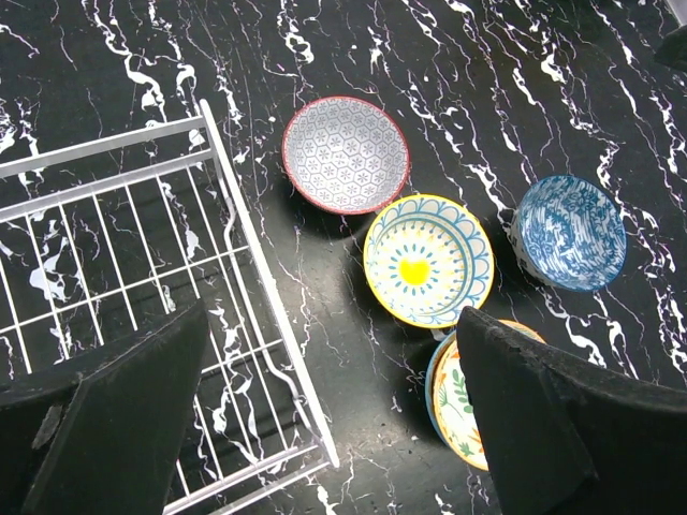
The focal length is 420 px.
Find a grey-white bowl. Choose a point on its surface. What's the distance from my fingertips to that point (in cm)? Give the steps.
Where the fingertips would meet: at (330, 314), depth ≈ 14.9 cm
Grey-white bowl: at (345, 150), depth ≈ 40.6 cm
Forward = object depth - fingertip depth = 40.6 - 14.9 = 25.7 cm
Right of the fingertips ≈ 1.1 cm
Down from the fingertips ≈ -12.5 cm
Distance = √(forward² + right² + down²) = √(25.7² + 1.1² + (-12.5)²) = 28.6 cm
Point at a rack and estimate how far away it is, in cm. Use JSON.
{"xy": [259, 435], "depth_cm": 36.6}
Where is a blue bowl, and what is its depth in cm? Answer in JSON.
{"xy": [569, 240], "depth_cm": 45.2}
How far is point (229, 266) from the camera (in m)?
0.40
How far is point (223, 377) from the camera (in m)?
0.37
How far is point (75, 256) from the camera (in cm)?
37.2
